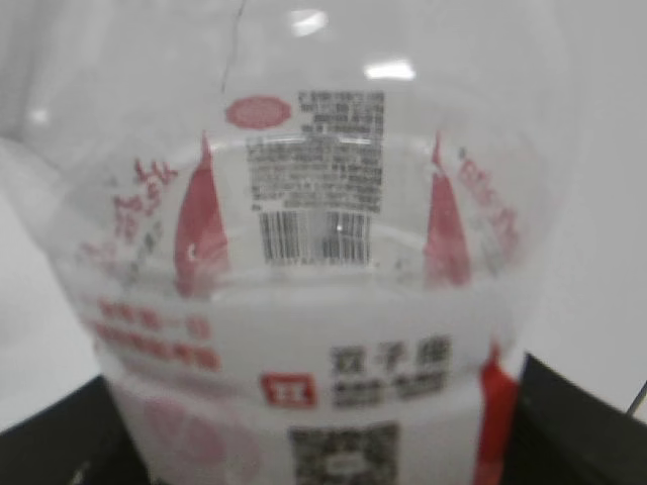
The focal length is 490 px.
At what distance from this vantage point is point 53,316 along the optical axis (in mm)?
403

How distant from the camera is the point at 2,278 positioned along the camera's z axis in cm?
42.7

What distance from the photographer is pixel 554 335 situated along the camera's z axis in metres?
0.292

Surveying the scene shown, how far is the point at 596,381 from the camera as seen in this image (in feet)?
0.924

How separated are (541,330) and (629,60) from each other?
0.508 feet

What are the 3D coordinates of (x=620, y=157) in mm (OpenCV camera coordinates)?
(155, -35, 263)

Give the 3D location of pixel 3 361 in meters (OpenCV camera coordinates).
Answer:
(-0.226, 0.096, 0.351)

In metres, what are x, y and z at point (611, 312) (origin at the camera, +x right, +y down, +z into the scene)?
(0.156, 0.049, 0.274)

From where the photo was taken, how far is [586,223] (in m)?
0.276

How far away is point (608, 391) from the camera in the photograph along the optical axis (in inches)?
11.00

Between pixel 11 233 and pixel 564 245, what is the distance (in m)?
0.466

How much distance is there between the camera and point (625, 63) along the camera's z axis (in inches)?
10.13

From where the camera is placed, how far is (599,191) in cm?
27.0

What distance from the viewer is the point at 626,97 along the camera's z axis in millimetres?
259

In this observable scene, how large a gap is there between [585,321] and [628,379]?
3.6 centimetres
